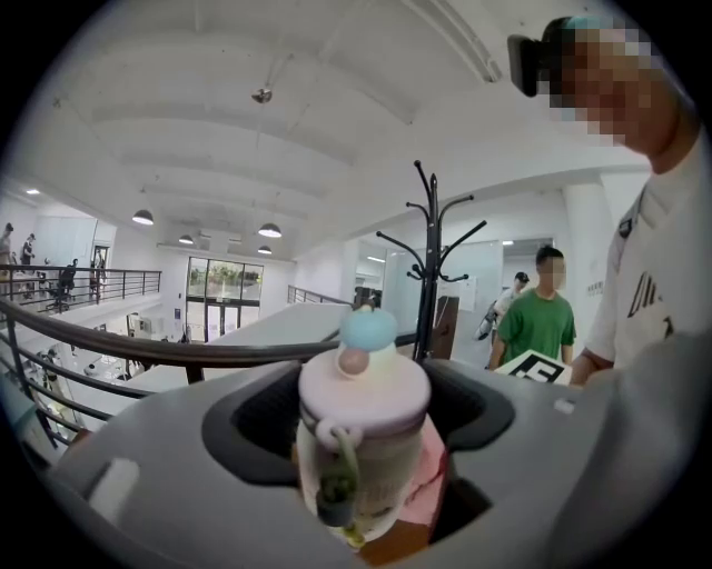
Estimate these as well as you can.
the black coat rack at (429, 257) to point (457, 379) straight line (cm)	51
